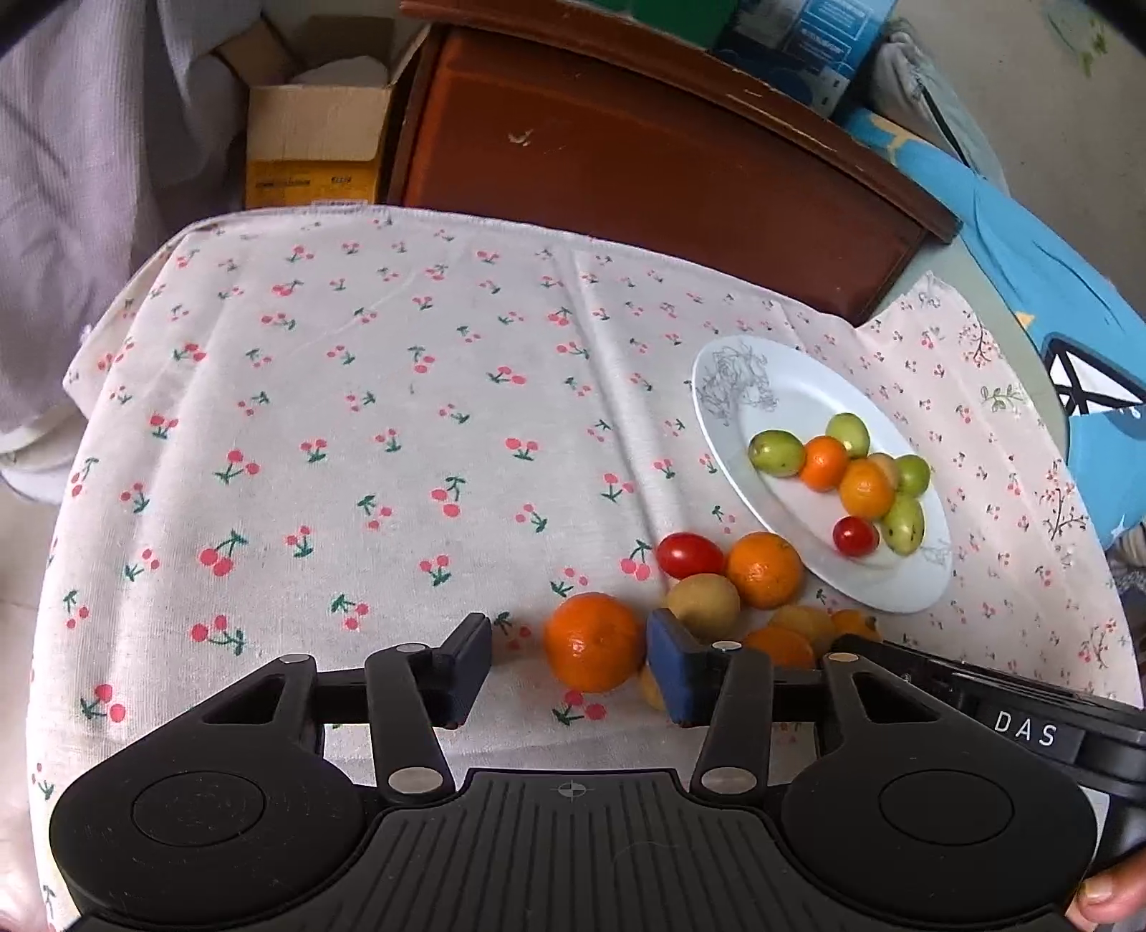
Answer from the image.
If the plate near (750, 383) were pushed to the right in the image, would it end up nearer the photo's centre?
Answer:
no
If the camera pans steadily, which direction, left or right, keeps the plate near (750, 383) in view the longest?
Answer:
right
